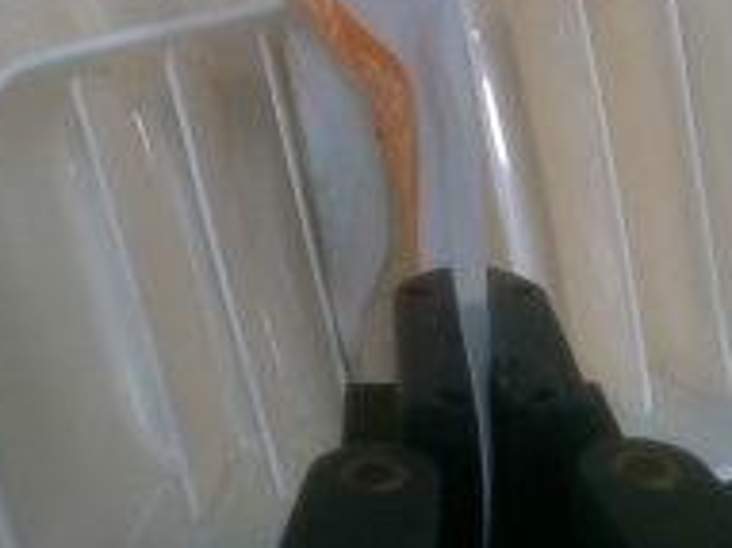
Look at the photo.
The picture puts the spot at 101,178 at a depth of 266 mm.
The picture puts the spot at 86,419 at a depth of 266 mm.
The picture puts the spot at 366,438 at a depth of 86 mm.
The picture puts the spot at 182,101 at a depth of 259 mm.
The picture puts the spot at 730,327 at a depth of 260 mm.
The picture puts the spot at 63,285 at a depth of 267 mm.
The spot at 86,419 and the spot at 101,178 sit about 77 mm from each other.
